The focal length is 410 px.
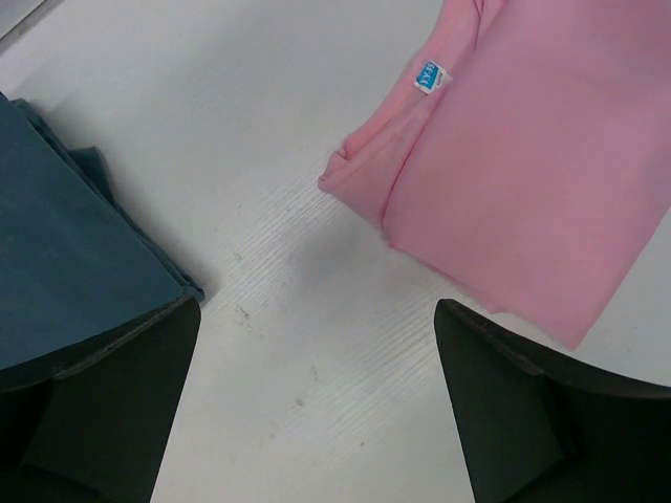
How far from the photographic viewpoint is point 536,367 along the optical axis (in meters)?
0.083

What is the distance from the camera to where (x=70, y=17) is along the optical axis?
316mm

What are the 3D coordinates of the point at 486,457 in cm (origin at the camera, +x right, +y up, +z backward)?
(3.9, -5.0, -10.2)

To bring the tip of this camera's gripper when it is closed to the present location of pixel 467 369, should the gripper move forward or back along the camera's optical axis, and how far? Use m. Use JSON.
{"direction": "back", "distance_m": 0.034}

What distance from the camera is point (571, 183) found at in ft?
0.948

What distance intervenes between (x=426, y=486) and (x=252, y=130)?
1.073 ft

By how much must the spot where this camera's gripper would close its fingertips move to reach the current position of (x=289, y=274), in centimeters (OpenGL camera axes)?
(-2.7, 0.4, -18.1)

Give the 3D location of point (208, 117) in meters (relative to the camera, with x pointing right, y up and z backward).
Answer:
(-0.097, 0.110, -0.321)

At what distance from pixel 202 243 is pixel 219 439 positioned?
0.166m

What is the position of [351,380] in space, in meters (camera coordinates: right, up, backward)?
(0.017, -0.101, -0.337)

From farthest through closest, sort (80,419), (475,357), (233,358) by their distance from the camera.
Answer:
(233,358) > (475,357) > (80,419)

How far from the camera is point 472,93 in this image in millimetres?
295

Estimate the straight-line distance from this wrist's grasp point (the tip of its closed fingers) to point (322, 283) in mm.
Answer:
181

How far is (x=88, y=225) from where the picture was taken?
27.5 cm

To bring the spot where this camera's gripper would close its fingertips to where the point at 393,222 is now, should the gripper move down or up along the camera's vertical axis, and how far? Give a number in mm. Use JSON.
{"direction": "up", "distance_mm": 43}

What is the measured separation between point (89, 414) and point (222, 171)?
0.867ft

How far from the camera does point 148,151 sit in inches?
12.76

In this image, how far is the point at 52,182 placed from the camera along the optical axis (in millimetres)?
272

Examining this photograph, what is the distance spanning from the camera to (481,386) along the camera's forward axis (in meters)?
0.105

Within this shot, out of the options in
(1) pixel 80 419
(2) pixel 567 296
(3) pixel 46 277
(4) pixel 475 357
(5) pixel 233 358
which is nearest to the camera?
(1) pixel 80 419

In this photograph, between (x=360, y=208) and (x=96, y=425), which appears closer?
(x=96, y=425)

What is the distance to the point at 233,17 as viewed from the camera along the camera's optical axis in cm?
31.4

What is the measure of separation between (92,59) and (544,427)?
15.05 inches

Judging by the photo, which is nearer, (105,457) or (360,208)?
(105,457)

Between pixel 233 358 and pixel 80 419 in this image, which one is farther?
pixel 233 358

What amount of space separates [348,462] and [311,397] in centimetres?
6.4

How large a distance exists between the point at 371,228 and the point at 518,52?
0.164 metres
